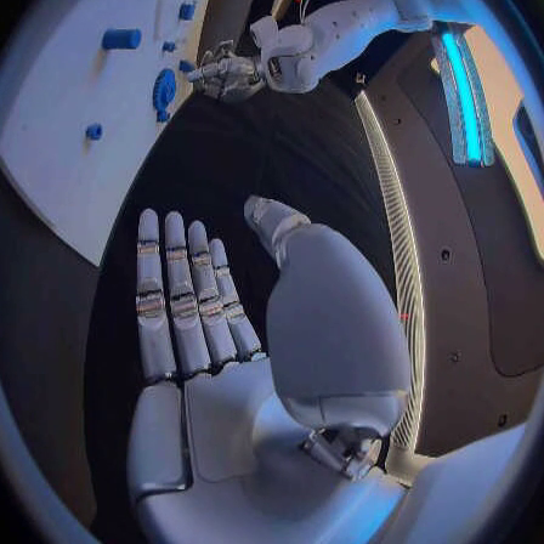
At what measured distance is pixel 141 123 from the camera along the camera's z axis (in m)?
0.16

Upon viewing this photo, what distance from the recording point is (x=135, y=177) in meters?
0.20

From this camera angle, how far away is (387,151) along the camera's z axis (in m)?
1.51

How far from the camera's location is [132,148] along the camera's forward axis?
0.538 ft

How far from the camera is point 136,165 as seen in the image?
0.632ft

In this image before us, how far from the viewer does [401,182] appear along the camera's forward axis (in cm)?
139.7
